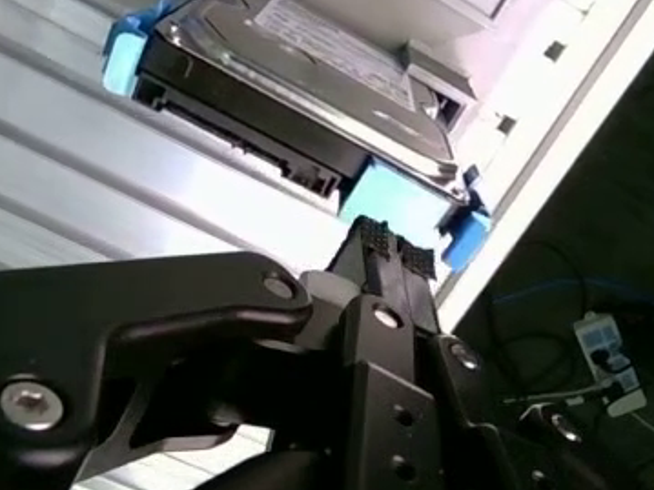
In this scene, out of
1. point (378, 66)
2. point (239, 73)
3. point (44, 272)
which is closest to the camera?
point (44, 272)

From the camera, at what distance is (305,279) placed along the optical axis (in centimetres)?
13.5

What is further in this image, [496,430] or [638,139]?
[638,139]

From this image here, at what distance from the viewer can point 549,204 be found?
1.25 meters

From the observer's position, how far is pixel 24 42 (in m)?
0.35

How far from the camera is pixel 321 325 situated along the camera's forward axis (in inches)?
4.74

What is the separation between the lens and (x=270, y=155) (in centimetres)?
20.8

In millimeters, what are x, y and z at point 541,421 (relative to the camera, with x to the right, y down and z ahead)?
(36, 29, 117)

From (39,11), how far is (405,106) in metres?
0.20

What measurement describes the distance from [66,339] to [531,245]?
1264mm

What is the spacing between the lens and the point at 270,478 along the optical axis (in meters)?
0.08

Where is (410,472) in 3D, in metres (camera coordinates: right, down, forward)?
(0.010, 0.027, 0.084)

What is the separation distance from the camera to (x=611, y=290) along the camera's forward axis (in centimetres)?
131.0

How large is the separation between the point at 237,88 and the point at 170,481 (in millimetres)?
342

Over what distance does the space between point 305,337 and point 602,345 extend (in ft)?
4.41

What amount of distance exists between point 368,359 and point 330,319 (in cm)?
1.8

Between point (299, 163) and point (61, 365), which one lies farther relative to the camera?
point (299, 163)

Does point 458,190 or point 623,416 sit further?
point 623,416

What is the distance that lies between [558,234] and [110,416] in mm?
1258

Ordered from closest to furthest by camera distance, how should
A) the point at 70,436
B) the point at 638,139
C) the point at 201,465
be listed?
the point at 70,436
the point at 201,465
the point at 638,139

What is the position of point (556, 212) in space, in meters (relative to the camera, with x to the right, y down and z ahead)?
(0.398, -0.055, 1.255)

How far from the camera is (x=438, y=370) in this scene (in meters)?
0.12

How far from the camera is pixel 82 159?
0.38 metres
